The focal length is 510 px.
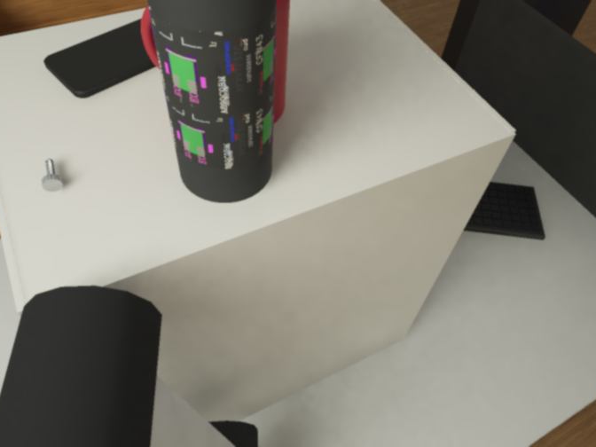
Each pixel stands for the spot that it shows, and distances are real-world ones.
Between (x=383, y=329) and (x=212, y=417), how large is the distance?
0.269 m

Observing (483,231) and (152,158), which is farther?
(483,231)

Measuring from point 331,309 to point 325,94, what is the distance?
0.243m

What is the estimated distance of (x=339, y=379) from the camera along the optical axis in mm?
796

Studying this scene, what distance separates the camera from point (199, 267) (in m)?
0.389

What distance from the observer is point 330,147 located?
1.455 feet

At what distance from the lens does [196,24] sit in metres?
0.276

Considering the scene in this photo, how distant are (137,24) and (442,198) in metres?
0.356

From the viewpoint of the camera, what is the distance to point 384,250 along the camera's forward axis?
0.529 metres

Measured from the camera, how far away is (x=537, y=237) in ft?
3.200

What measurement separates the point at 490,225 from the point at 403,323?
33.4 cm

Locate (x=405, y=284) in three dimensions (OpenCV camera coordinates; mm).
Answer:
(136, 77, 640)

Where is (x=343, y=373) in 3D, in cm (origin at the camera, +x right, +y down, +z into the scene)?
(7.2, 23.8, 80.2)

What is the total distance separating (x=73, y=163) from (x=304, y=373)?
450 millimetres

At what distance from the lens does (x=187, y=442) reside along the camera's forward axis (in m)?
0.384

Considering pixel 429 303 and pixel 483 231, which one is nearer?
pixel 429 303

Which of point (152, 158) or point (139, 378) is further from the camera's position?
point (152, 158)

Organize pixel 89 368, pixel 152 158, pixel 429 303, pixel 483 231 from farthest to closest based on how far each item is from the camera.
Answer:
pixel 483 231, pixel 429 303, pixel 152 158, pixel 89 368

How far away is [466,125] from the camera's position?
0.472 m

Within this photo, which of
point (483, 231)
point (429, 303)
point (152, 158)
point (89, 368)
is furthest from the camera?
point (483, 231)

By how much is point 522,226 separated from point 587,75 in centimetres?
30.0

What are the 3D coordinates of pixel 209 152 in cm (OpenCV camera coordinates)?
(-6.1, -5.0, 35.4)

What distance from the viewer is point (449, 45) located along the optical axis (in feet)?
6.250
